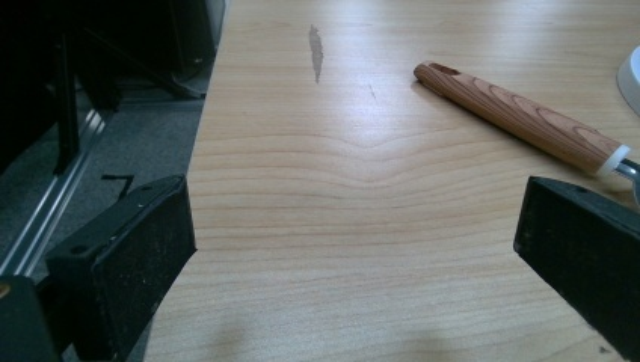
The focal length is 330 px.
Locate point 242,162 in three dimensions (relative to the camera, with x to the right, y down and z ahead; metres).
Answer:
(-0.040, -0.010, 0.167)

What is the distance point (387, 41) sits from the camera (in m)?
0.265

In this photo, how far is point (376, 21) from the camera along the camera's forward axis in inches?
11.41

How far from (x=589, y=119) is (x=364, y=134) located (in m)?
0.144

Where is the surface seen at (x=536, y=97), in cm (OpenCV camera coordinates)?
(14.5, -5.6, 21.7)

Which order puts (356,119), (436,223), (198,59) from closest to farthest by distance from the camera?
1. (436,223)
2. (356,119)
3. (198,59)

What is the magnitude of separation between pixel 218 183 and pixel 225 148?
0.080ft

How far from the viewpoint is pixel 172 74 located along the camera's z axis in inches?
50.68

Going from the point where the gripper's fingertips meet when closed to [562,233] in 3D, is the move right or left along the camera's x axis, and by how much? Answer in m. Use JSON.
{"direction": "right", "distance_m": 0.046}

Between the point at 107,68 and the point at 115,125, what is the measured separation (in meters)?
0.254

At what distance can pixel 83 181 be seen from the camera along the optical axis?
1.011 m

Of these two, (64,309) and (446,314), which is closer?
(64,309)

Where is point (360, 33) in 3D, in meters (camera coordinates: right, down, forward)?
(0.033, -0.123, 0.272)

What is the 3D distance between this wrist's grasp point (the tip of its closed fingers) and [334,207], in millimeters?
39

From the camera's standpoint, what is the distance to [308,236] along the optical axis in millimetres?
139

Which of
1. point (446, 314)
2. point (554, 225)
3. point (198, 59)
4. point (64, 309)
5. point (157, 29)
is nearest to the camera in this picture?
point (64, 309)

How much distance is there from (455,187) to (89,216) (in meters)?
1.058

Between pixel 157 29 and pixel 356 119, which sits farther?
pixel 157 29

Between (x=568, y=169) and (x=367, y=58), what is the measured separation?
148 mm

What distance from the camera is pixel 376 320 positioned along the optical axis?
116 mm

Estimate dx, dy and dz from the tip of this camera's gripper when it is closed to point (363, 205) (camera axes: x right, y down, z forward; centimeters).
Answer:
(1.0, 0.9, 3.9)

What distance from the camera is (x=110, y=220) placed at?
64mm

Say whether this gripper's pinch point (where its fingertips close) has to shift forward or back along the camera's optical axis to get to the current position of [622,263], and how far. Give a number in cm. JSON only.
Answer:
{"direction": "back", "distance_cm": 4.9}

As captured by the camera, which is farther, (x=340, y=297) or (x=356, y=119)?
(x=356, y=119)

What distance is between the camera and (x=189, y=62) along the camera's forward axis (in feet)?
4.180

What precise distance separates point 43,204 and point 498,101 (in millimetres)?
1196

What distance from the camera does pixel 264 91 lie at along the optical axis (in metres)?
0.211
